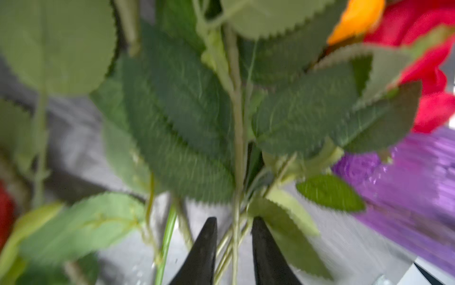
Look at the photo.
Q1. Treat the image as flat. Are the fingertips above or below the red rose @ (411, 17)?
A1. Below

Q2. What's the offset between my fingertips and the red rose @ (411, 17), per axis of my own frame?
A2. 8.4cm to the right / 10.2cm up / 2.7cm forward

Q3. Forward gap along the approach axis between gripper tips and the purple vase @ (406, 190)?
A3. 2.8cm

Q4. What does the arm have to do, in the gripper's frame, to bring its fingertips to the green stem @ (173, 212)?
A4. 3.7cm to the left / 0.3cm up / 0.7cm forward

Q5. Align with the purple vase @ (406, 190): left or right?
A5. Right

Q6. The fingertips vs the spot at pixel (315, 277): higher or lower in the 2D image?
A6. Higher

